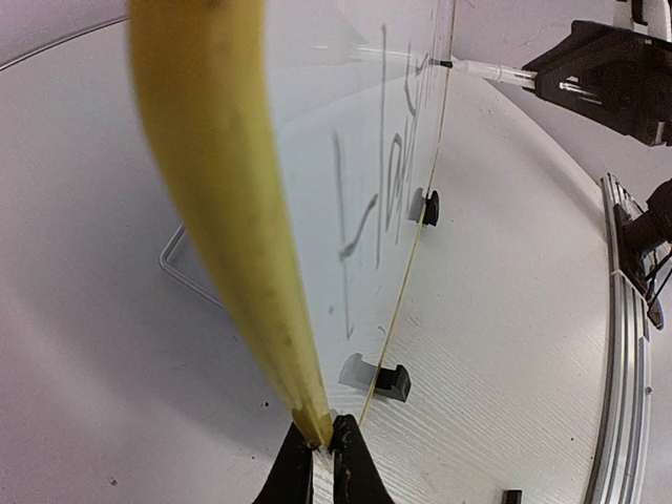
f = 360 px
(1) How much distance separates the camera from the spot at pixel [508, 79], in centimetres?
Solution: around 16.4 cm
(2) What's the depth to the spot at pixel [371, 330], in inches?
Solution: around 9.2 in
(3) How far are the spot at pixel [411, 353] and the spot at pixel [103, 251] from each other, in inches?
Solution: around 8.5 in
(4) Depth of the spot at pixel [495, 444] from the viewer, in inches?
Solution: around 8.6 in
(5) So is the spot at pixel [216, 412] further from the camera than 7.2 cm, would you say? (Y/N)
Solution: Y
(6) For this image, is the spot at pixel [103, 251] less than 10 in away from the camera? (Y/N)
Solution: Y
